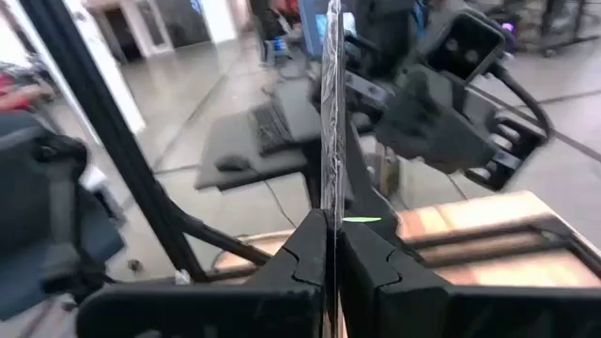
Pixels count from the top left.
camera to the thin toiletry @ (330, 221) distance pls
(in cm) No need to be exact. Reply in plain English.
Answer: Around 10 cm.
Give the depth of pixel (572, 44) relative to the camera. (in cm) No need to be exact. Reply in plain English.
Answer: Estimated at 398 cm.
Say the depth of pixel (174, 99). (in cm) No need to be exact. Reply in plain English.
Answer: The depth is 477 cm.
What's the distance to pixel (31, 192) from the camera position, in cm? No need to be exact. Reply in plain English.
Answer: That's 142 cm.
Tell me the distance from the camera to pixel (190, 83). (in cm) No need to be exact. Reply in plain English.
Answer: About 499 cm from the camera.
Is distance camera to pixel (559, 21) smaller than 200 cm? (yes/no)
Answer: No
